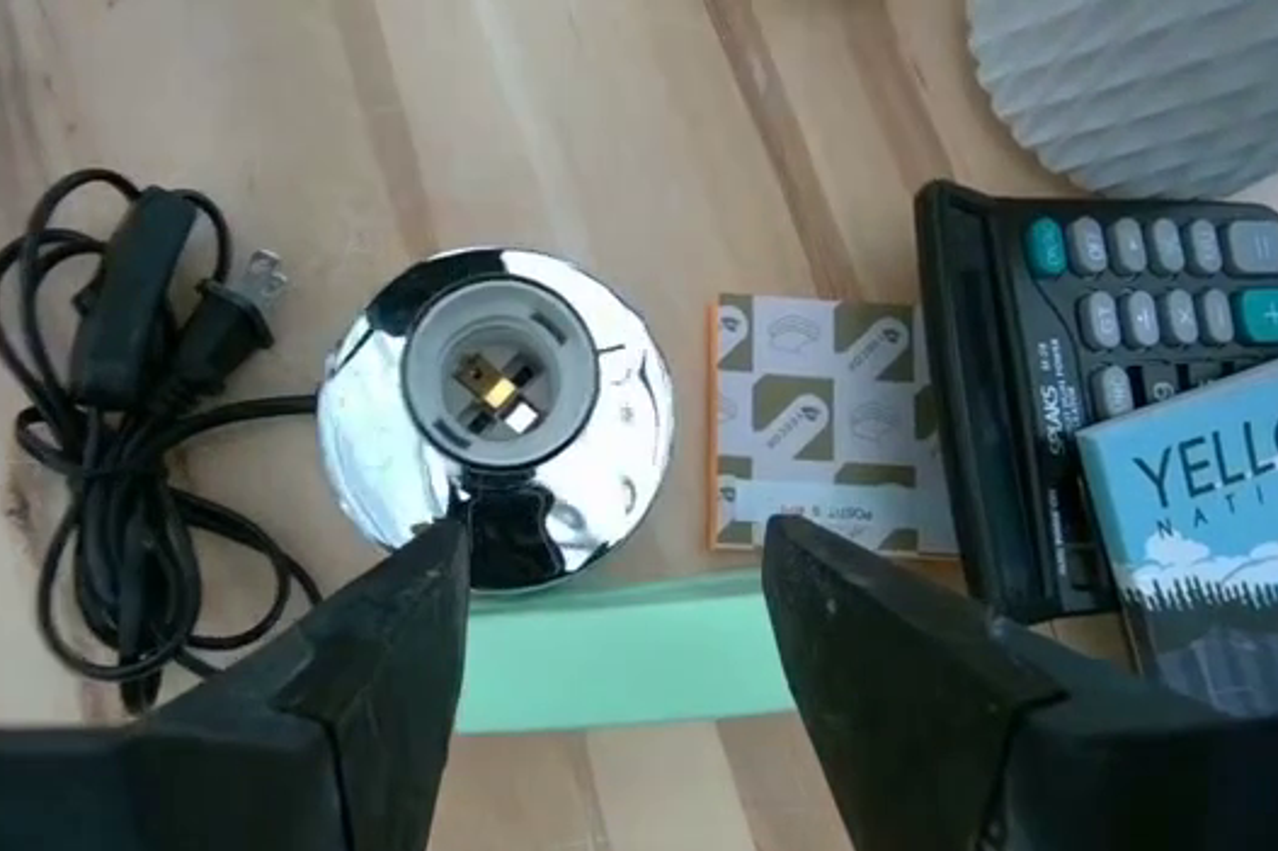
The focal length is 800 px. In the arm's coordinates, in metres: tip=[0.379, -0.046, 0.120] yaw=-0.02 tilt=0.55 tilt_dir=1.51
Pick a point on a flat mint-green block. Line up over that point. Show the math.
Flat mint-green block: pixel (607, 655)
Where the gripper would land: (572, 581)
Offset right in the image ≈ 0.006 m
Offset up in the image ≈ -0.018 m
Image right, in the arm's axes = (cos(yaw), sin(yaw)) = (cos(-0.02), sin(-0.02)) = (1.000, -0.020)
Image up, in the arm's axes = (-sin(yaw), cos(yaw)) = (0.020, 1.000)
Move = offset right * image right + offset up * image up = 0.006 * (1.000, -0.020) + (-0.018) * (0.020, 1.000) = (0.006, -0.018) m
New position = tip + move = (0.379, -0.046) + (0.006, -0.018) = (0.385, -0.064) m
Length of the move = sqrt(0.006^2 + (-0.018)^2) = 0.019 m
Lined up before the move (within 0.02 m)? 0.019 < 0.02, so yes
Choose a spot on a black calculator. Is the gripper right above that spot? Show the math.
Black calculator: pixel (1107, 289)
Where the gripper would land: (572, 581)
Offset right in the image ≈ 0.150 m
Offset up in the image ≈ 0.081 m
Image right, in the arm's axes = (cos(yaw), sin(yaw)) = (cos(-0.02), sin(-0.02)) = (1.000, -0.020)
Image up, in the arm's axes = (-sin(yaw), cos(yaw)) = (0.020, 1.000)
Move = offset right * image right + offset up * image up = 0.150 * (1.000, -0.020) + 0.081 * (0.020, 1.000) = (0.152, 0.078) m
New position = tip + move = (0.379, -0.046) + (0.152, 0.078) = (0.531, 0.032) m
Length of the move = sqrt(0.152^2 + 0.078^2) = 0.171 m
Lined up (within 0.02 m)? 0.171 >= 0.02, so no
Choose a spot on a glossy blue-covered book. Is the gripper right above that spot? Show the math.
Glossy blue-covered book: pixel (1228, 507)
Where the gripper would land: (572, 581)
Offset right in the image ≈ 0.171 m
Offset up in the image ≈ 0.018 m
Image right, in the arm's axes = (cos(yaw), sin(yaw)) = (cos(-0.02), sin(-0.02)) = (1.000, -0.020)
Image up, in the arm's axes = (-sin(yaw), cos(yaw)) = (0.020, 1.000)
Move = offset right * image right + offset up * image up = 0.171 * (1.000, -0.020) + 0.018 * (0.020, 1.000) = (0.171, 0.015) m
New position = tip + move = (0.379, -0.046) + (0.171, 0.015) = (0.550, -0.031) m
Length of the move = sqrt(0.171^2 + 0.015^2) = 0.172 m
Lined up (within 0.02 m)? 0.172 >= 0.02, so no
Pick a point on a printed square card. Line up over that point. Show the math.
Printed square card: pixel (825, 425)
Where the gripper would land: (572, 581)
Offset right in the image ≈ 0.074 m
Offset up in the image ≈ 0.044 m
Image right, in the arm's axes = (cos(yaw), sin(yaw)) = (cos(-0.02), sin(-0.02)) = (1.000, -0.020)
Image up, in the arm's axes = (-sin(yaw), cos(yaw)) = (0.020, 1.000)
Move = offset right * image right + offset up * image up = 0.074 * (1.000, -0.020) + 0.044 * (0.020, 1.000) = (0.075, 0.043) m
New position = tip + move = (0.379, -0.046) + (0.075, 0.043) = (0.454, -0.003) m
Length of the move = sqrt(0.075^2 + 0.043^2) = 0.086 m
Lined up before the move (within 0.02 m)? 0.086 >= 0.02, so no
